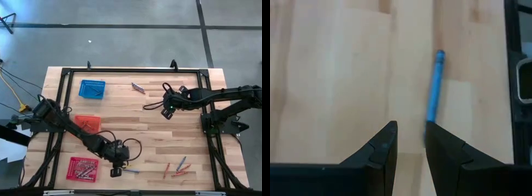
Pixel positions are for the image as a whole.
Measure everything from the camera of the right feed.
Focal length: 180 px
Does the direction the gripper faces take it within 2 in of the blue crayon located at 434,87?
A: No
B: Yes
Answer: B
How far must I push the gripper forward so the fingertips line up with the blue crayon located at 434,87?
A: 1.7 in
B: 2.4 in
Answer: B
